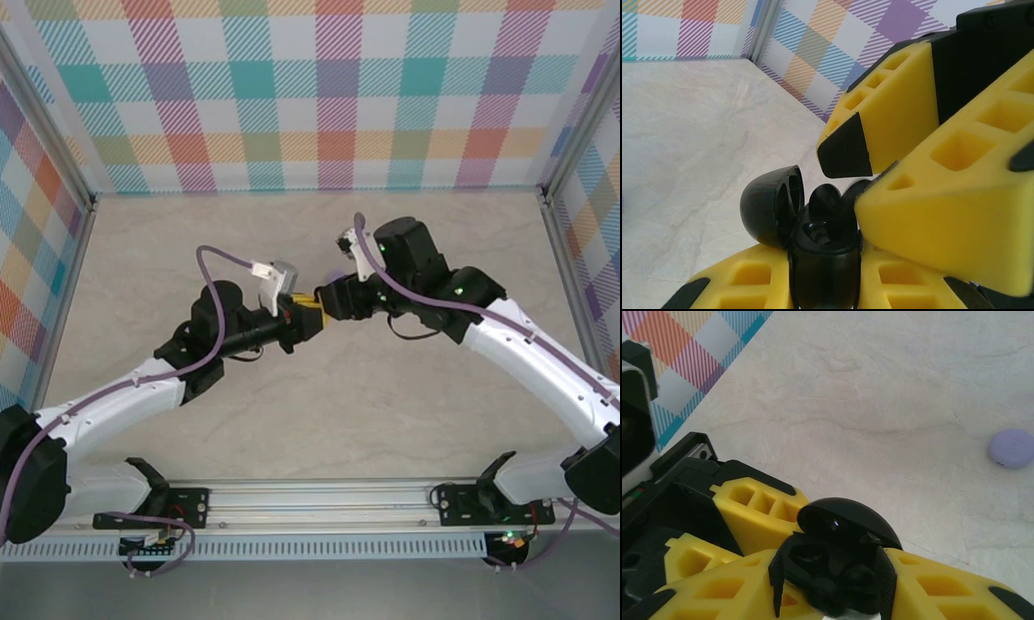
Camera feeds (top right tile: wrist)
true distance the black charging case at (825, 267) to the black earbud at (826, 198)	26 mm.
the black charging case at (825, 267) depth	65 mm.
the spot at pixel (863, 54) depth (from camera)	662 mm.
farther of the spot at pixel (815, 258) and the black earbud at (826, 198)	The black earbud at (826, 198).
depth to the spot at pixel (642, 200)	311 mm.
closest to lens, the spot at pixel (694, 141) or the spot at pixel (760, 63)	The spot at pixel (694, 141).
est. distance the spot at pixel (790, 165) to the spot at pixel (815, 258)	437 mm.
